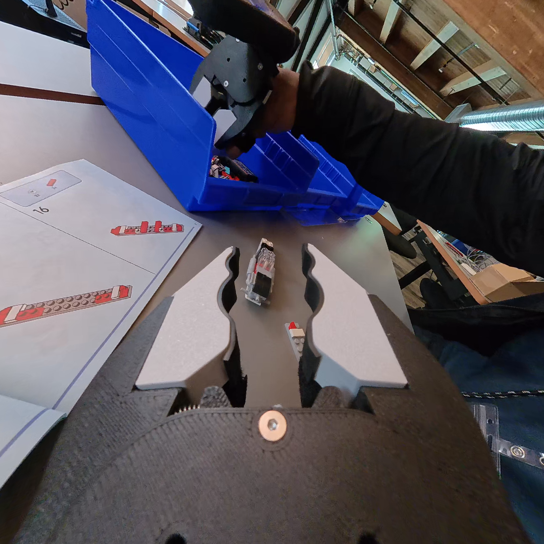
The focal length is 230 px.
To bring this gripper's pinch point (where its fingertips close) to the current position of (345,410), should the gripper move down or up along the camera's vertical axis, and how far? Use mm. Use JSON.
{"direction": "down", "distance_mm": 48}

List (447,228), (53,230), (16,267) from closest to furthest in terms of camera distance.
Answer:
(16,267) < (53,230) < (447,228)

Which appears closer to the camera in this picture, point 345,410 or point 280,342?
point 345,410

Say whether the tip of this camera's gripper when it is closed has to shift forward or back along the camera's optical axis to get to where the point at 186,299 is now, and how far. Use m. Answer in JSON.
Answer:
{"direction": "back", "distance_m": 0.061}

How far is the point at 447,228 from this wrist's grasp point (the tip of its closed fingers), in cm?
32.2

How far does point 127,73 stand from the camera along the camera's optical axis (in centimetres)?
26.1

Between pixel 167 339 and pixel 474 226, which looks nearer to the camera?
pixel 167 339

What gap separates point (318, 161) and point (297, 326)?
0.263m

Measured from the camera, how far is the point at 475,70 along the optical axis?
14.126 ft

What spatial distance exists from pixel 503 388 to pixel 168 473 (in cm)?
36.7

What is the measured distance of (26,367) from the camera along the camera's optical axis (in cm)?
11.0

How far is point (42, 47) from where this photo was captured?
32.8 cm

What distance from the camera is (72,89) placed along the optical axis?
298mm

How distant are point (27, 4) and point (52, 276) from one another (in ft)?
5.947

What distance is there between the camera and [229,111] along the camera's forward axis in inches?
10.33

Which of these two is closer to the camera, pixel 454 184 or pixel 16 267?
pixel 16 267

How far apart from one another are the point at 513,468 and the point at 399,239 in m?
2.564

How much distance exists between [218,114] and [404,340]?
302 mm

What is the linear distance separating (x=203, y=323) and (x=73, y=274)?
129 millimetres

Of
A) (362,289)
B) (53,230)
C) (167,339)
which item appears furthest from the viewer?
(53,230)

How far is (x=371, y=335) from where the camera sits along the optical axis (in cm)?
7.6

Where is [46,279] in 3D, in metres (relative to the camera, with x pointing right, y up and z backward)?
(-0.138, -0.005, -0.140)

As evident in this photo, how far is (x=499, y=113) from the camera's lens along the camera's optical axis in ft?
12.962

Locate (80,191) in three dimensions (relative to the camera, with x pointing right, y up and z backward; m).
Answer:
(-0.166, 0.070, -0.199)

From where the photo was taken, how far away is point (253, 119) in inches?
10.11

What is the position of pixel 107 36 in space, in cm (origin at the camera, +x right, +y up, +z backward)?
(-19.2, 27.4, -26.6)

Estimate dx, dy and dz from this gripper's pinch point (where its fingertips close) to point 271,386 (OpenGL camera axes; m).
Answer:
(0.000, -0.105, -0.025)
